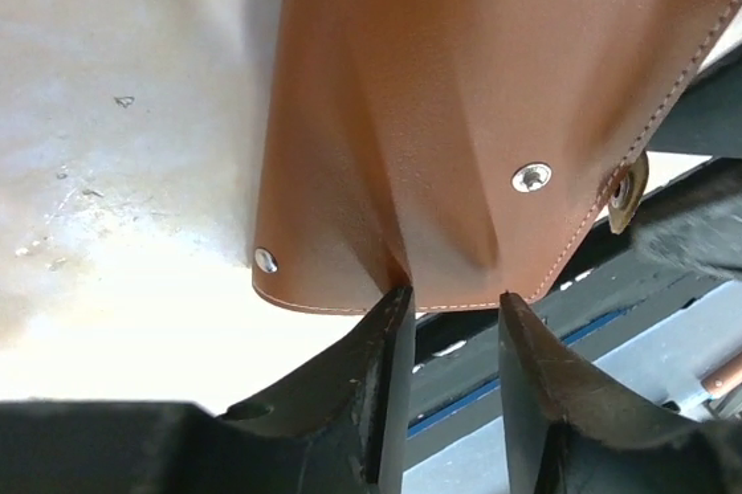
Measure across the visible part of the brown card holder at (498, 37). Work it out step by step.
Physical size ≈ 7.9 cm
Opposite edges: (272, 95), (647, 140)
Size in the image = √((647 - 272)² + (140 - 95)²) = 378 px
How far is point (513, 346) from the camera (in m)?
0.109
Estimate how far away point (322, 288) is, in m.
0.141
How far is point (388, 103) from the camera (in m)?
0.104
